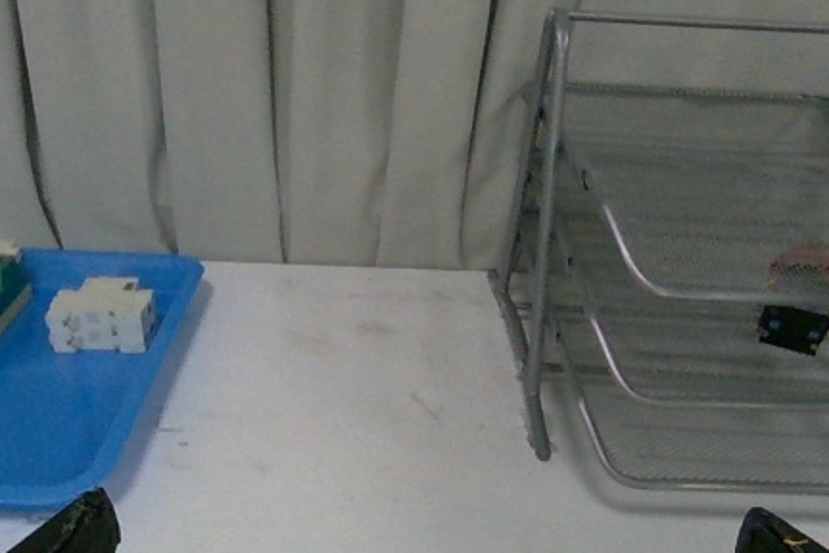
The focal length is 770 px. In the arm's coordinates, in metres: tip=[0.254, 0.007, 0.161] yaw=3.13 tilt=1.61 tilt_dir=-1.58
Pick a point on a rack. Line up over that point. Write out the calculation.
Rack: at (549, 254)
Spot straight below the gripper: below the image
Error right in the image ≈ 0.136 m
Error up in the image ≈ 0.406 m
Image right, in the arm's axes = (cos(yaw), sin(yaw)) = (cos(3.13), sin(3.13)) = (-1.000, 0.012)
Image up, in the arm's axes = (-sin(yaw), cos(yaw)) = (-0.012, -1.000)
Move = error right × image right + error up × image up = 0.136 × (-1.000, 0.012) + 0.406 × (-0.012, -1.000) = (-0.141, -0.404) m
Goal = tip + move = (0.254, 0.007) + (-0.141, -0.404) = (0.113, -0.397) m
Length of the move = √((-0.141)² + (-0.404)²) = 0.428 m
Lined up before the move (within 0.02 m)? 0.428 ≥ 0.02, so no
